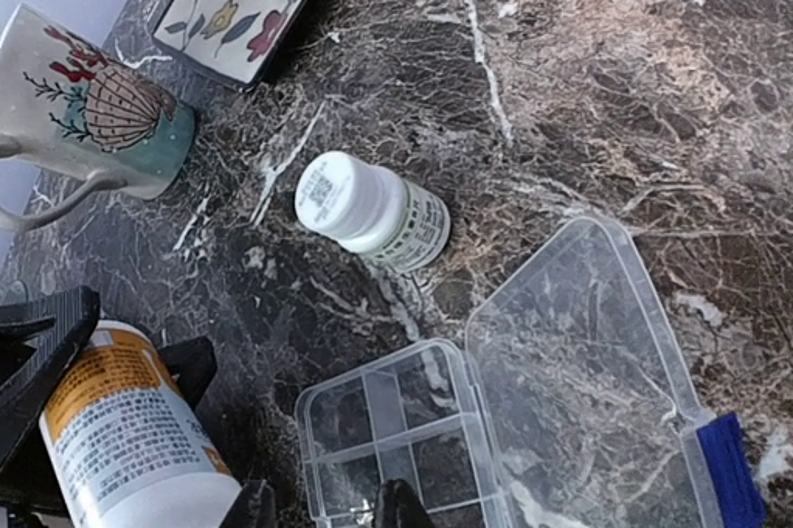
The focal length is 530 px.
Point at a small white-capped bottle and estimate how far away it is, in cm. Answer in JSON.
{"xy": [377, 215], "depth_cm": 15.9}
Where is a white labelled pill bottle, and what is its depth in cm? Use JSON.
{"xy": [146, 483], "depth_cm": 11.9}
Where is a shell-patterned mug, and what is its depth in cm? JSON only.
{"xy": [56, 106], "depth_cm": 26.7}
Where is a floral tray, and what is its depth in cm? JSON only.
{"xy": [233, 10], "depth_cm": 34.2}
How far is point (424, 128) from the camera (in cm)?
20.7
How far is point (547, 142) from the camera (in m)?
0.17
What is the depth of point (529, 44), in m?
0.18
